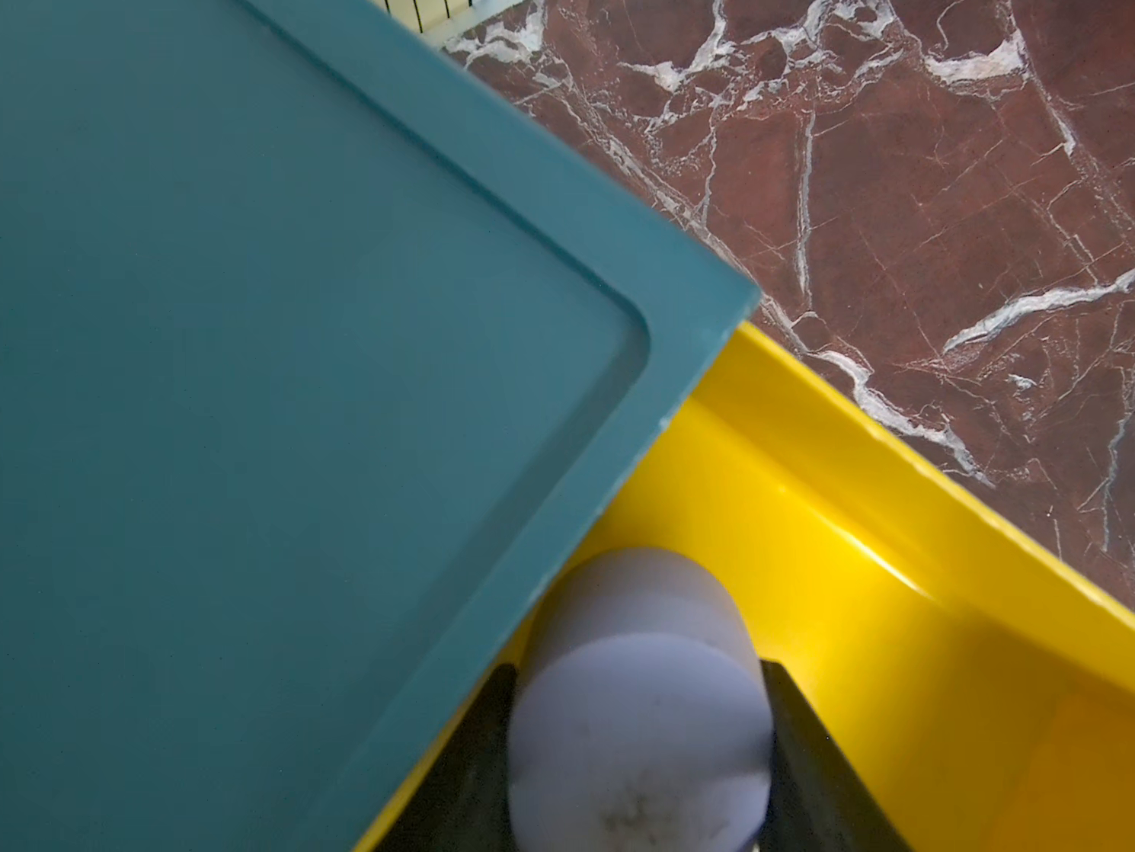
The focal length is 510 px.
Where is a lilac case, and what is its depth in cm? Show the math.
Location: (637, 761)
Opposite edges: (515, 699), (768, 699)
Size in the image = 768 − 515 = 253 px
True size ≈ 3.7 cm
Distance = focal length × true size ÷ size in the image = 510 × 3.7 ÷ 253 = 7.5 cm
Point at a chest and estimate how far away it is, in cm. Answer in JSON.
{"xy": [222, 332], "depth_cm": 7.3}
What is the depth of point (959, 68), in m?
0.327
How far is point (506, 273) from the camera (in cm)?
7.2
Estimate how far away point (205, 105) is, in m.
0.080
